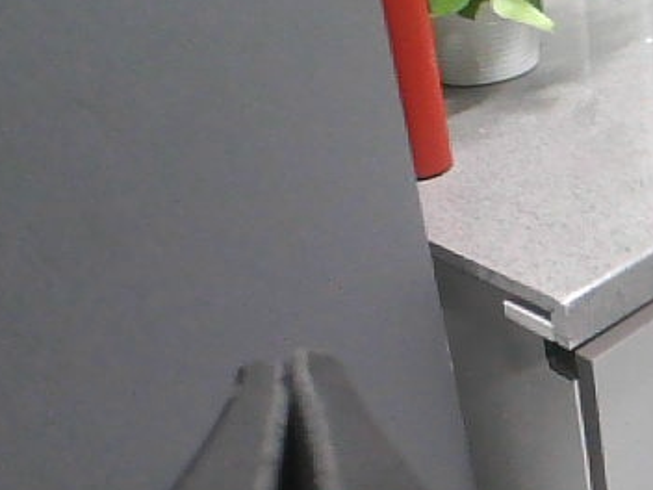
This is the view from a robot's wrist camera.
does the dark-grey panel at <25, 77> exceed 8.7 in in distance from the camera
yep

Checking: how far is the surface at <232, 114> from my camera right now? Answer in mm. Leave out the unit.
508

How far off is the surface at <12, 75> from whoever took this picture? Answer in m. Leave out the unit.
0.416

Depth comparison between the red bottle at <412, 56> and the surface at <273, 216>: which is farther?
red bottle at <412, 56>

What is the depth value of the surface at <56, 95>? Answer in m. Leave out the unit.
0.434

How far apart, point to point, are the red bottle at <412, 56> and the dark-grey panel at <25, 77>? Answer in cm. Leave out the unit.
54.1

